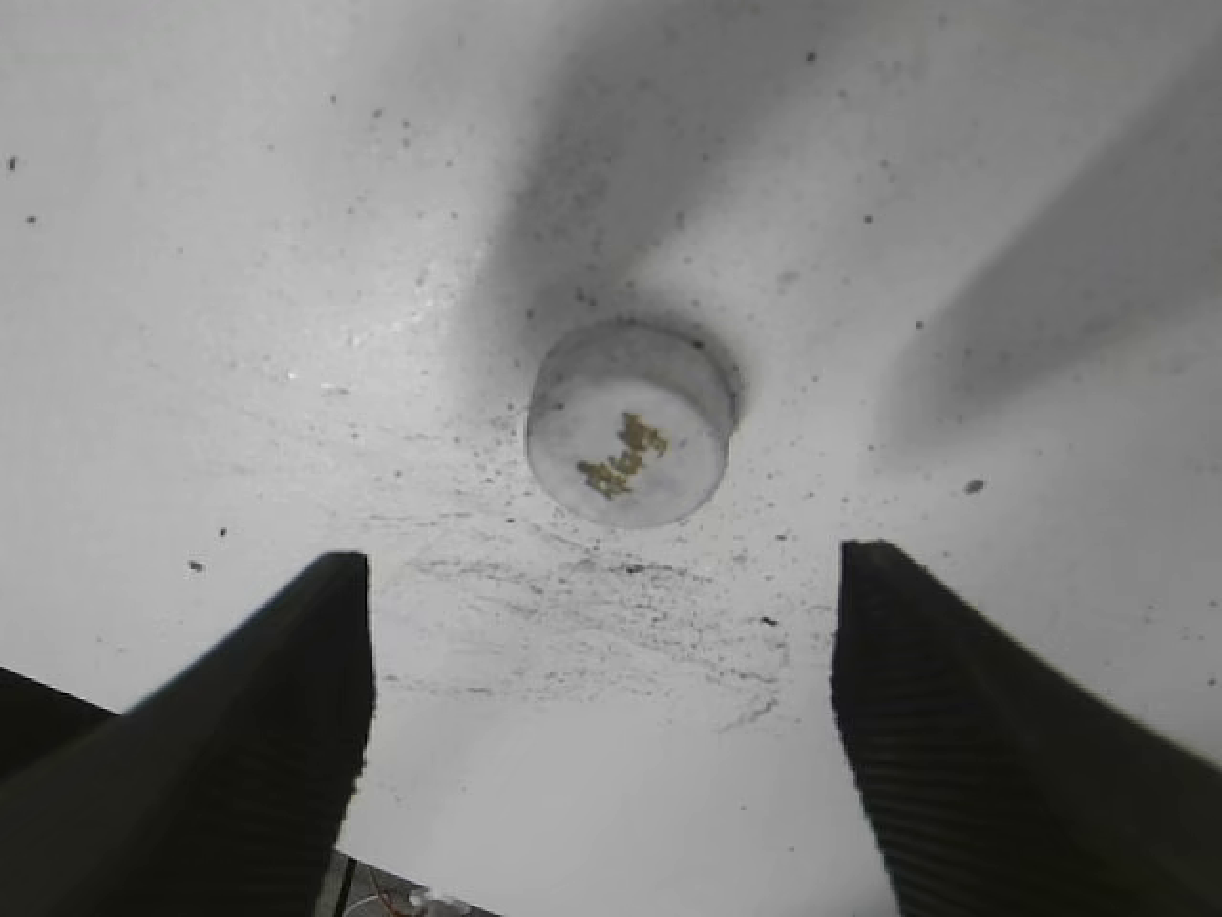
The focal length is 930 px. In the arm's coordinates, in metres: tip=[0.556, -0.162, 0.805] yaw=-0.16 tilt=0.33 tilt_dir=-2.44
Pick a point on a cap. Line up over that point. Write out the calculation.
Cap: pixel (631, 426)
Where the gripper would land: (633, 515)
Error right in the image ≈ -0.001 m
Error up in the image ≈ 0.016 m
Image right, in the arm's axes = (cos(yaw), sin(yaw)) = (cos(-0.16), sin(-0.16)) = (0.987, -0.159)
Image up, in the arm's axes = (-sin(yaw), cos(yaw)) = (0.159, 0.987)
Move = error right × image right + error up × image up = -0.001 × (0.987, -0.159) + 0.016 × (0.159, 0.987) = (0.002, 0.016) m
Goal = tip + move = (0.556, -0.162) + (0.002, 0.016) = (0.558, -0.146) m
Distance to move = √(0.002² + 0.016²) = 0.016 m
Lined up before moving (within 0.02 m)? 0.016 < 0.02, so yes
